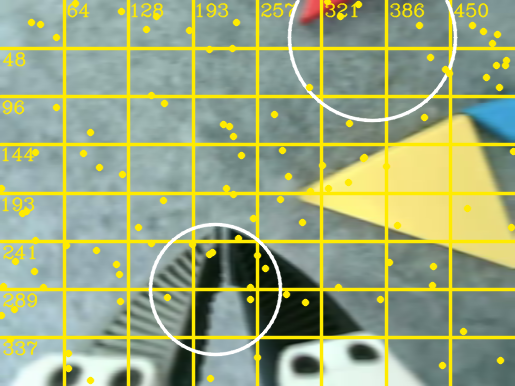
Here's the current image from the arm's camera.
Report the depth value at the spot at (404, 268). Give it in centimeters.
14.9 centimetres
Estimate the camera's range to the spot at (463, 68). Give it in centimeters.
12.5 centimetres
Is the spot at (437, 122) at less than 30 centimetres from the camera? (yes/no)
Yes
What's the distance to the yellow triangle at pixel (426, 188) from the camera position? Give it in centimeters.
13.4 centimetres
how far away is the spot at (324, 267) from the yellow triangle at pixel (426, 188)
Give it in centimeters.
4.9 centimetres
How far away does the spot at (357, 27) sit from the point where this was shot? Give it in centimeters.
12.3 centimetres
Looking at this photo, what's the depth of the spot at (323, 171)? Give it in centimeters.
13.8 centimetres
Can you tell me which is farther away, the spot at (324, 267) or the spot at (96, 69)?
The spot at (324, 267)
